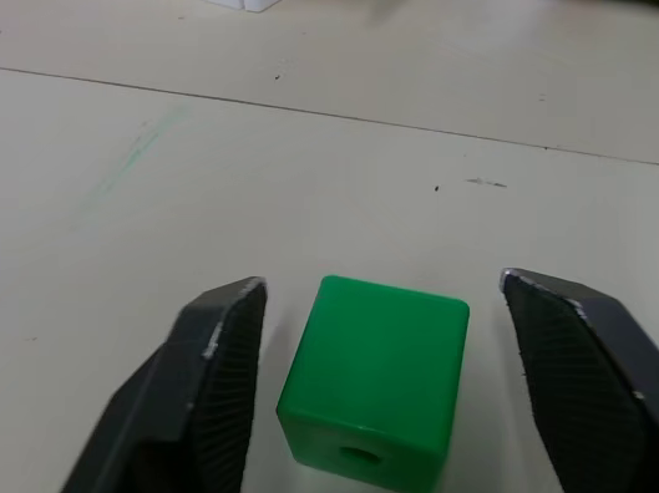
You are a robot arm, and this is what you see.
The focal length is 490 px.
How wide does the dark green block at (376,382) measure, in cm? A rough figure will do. Just about 3cm.
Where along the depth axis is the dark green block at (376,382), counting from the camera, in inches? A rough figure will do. Around 3in.
